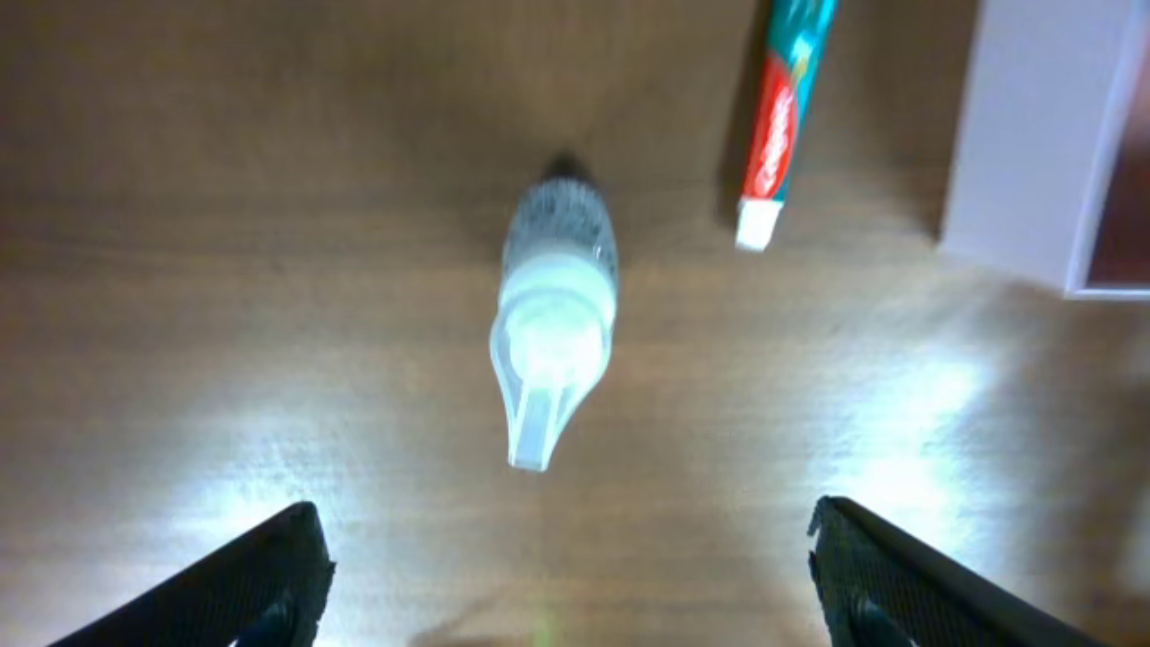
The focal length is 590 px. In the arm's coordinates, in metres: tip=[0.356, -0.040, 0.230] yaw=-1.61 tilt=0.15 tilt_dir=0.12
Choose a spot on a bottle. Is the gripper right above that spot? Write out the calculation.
Bottle: at (552, 329)
Spot straight below the gripper: (580, 350)
Error right in the image ~ -0.009 m
Error up in the image ~ 0.007 m
Image right, in the arm's axes = (cos(yaw), sin(yaw)) = (cos(-1.61), sin(-1.61)) = (-0.039, -0.999)
Image up, in the arm's axes = (-sin(yaw), cos(yaw)) = (0.999, -0.039)
Move = error right * image right + error up * image up = -0.009 * (-0.039, -0.999) + 0.007 * (0.999, -0.039) = (0.007, 0.009) m
Goal = tip + move = (0.356, -0.040) + (0.007, 0.009) = (0.363, -0.031) m
Length of the move = sqrt(0.007**2 + 0.009**2) = 0.011 m
Lined up (within 0.02 m)? 0.011 < 0.02, so yes
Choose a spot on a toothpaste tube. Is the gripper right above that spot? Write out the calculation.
Toothpaste tube: at (764, 198)
Spot straight below the gripper: (580, 350)
Error right in the image ~ 0.090 m
Error up in the image ~ 0.035 m
Image right, in the arm's axes = (cos(yaw), sin(yaw)) = (cos(-1.61), sin(-1.61)) = (-0.039, -0.999)
Image up, in the arm's axes = (-sin(yaw), cos(yaw)) = (0.999, -0.039)
Move = error right * image right + error up * image up = 0.090 * (-0.039, -0.999) + 0.035 * (0.999, -0.039) = (0.031, -0.091) m
Goal = tip + move = (0.356, -0.040) + (0.031, -0.091) = (0.387, -0.131) m
Length of the move = sqrt(0.031**2 + (-0.091)**2) = 0.096 m
Lined up (within 0.02 m)? 0.096 >= 0.02, so no
